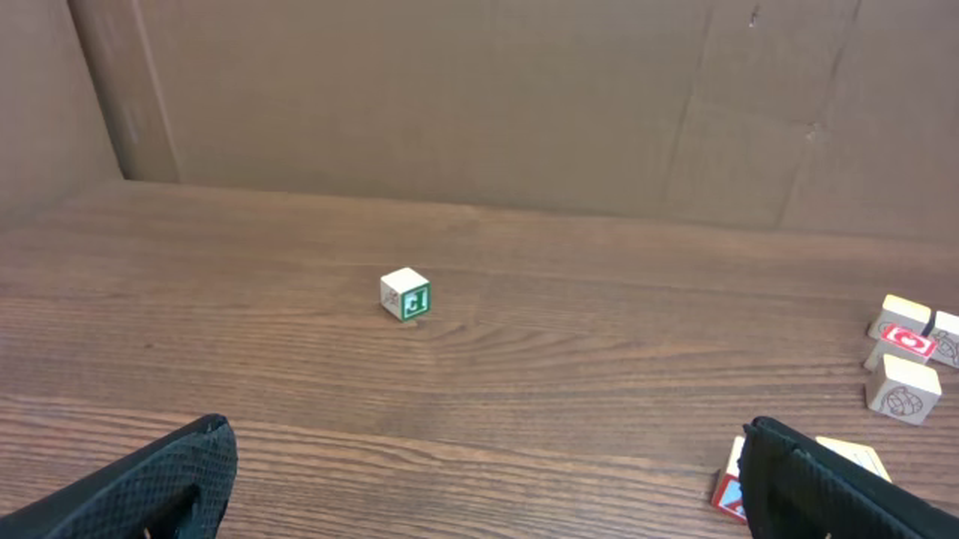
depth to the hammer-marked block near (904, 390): 32 centimeters
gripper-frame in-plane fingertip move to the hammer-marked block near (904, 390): 28 centimeters right, 14 centimeters down
